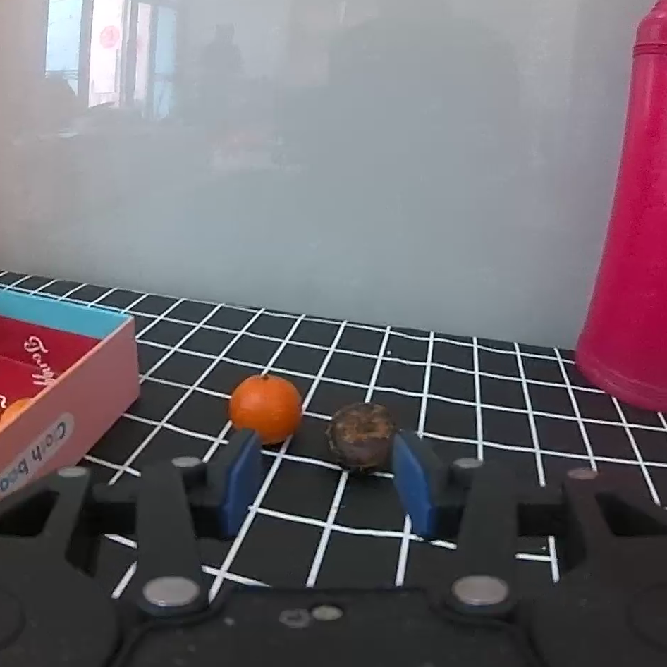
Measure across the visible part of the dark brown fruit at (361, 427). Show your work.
Real span ≈ 4.1 cm
Edges: (352, 471), (367, 402)
Span in the image = √((367 - 352)² + (471 - 402)²) = 71 px
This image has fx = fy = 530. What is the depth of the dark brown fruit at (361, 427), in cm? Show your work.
Depth = focal length · real span / span in the image = 530 · 4.1 / 71 = 30.6 cm
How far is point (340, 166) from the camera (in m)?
0.467
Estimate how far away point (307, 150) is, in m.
0.467
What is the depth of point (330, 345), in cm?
43.4
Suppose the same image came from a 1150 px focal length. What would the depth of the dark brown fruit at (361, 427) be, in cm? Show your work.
Depth = focal length · real span / span in the image = 1150 · 4.1 / 71 = 66.4 cm
